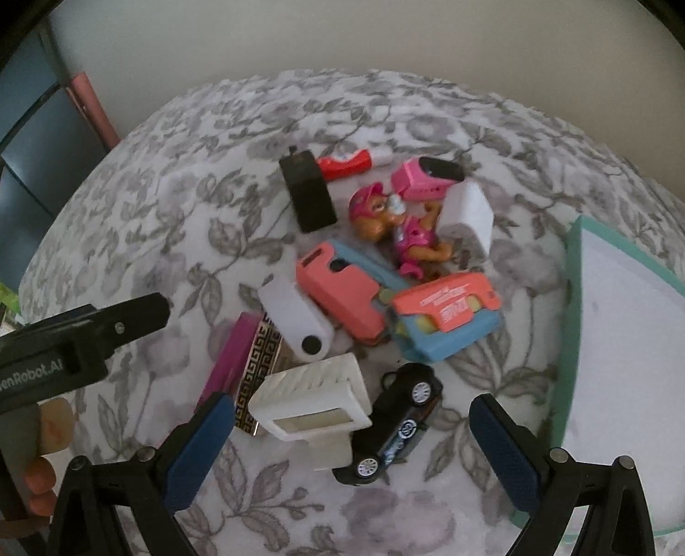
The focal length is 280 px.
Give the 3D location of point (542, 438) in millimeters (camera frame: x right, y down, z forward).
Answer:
(126, 97, 123)

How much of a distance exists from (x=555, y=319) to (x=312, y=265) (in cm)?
17.8

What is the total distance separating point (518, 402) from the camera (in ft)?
0.457

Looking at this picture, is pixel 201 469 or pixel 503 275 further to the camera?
pixel 503 275

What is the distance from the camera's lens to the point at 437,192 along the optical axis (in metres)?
0.192

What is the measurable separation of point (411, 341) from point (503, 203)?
0.167 m

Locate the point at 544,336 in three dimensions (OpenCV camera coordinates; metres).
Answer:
(0.140, 0.036, 0.157)

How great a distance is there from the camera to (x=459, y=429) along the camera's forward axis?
138mm

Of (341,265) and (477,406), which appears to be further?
(341,265)

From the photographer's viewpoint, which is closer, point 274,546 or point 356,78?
point 274,546

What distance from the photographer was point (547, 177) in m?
0.234

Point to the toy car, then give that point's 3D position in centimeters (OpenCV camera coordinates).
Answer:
[392, 426], at (2.4, 6.9, 11.9)

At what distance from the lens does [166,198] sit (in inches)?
11.55

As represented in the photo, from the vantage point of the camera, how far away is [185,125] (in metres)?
0.418

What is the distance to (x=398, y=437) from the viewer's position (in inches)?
4.61

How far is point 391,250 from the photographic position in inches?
7.45

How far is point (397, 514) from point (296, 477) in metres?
0.064

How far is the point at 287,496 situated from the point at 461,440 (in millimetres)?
109
